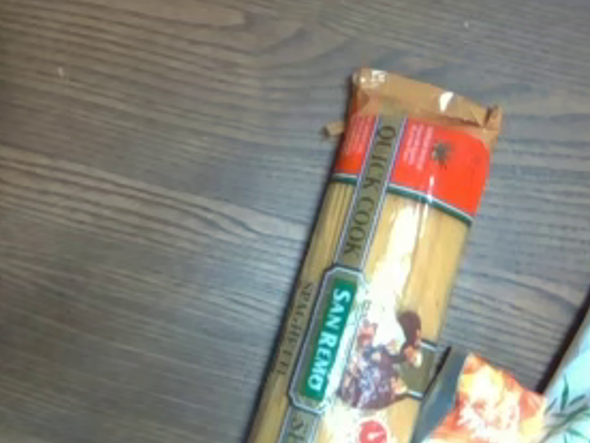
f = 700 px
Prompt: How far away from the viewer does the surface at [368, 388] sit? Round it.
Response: 38 centimetres

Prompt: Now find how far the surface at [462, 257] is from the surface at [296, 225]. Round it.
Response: 10 centimetres

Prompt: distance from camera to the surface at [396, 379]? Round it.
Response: 38 centimetres

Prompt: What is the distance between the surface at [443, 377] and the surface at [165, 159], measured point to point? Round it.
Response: 20 centimetres

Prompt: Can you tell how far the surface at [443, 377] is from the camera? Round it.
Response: 40 centimetres

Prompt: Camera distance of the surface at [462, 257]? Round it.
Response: 43 centimetres

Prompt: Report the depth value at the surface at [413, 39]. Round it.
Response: 45 centimetres

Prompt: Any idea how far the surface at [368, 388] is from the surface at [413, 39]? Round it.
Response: 22 centimetres

